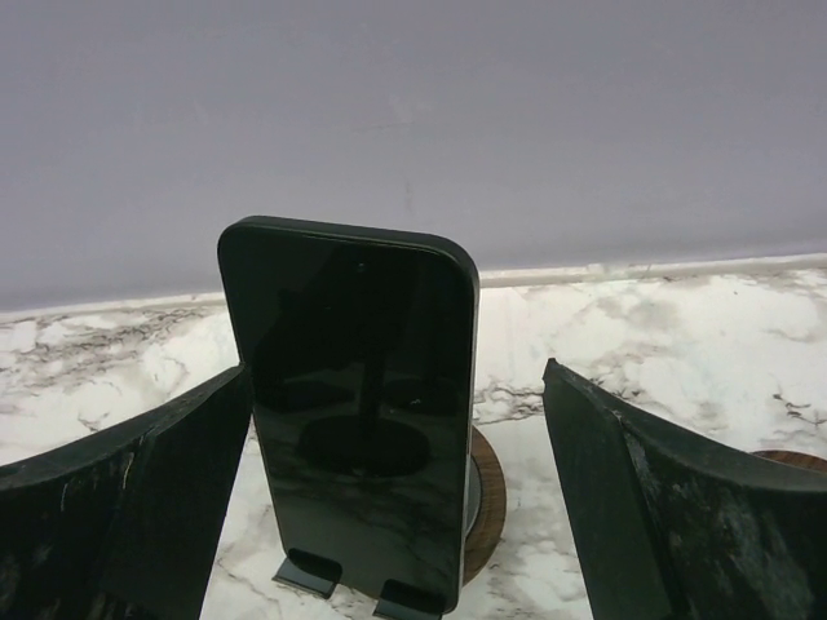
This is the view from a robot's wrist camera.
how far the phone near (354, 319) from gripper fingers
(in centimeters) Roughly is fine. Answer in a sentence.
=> The Euclidean distance from the gripper fingertips to the phone is 3 centimetres.
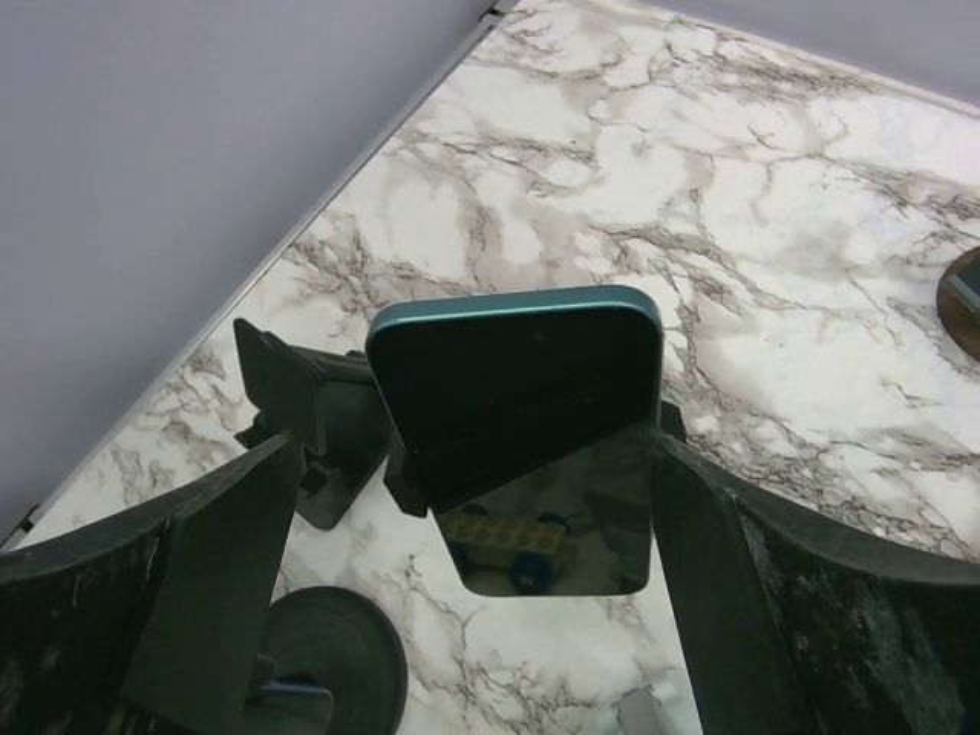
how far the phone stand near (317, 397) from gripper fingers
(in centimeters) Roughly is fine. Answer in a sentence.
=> The Euclidean distance from the gripper fingertips to the phone stand near (317, 397) is 19 centimetres.
